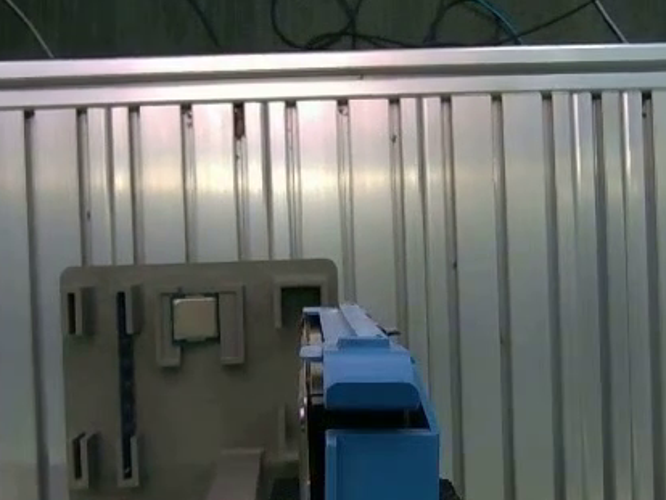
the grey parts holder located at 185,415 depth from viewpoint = 47.6 centimeters
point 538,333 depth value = 50.1 centimeters
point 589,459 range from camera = 50.1 centimeters
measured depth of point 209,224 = 48.8 centimeters
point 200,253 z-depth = 48.6 centimeters
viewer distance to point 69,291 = 45.3 centimeters
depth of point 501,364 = 49.9 centimeters
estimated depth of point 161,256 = 48.4 centimeters
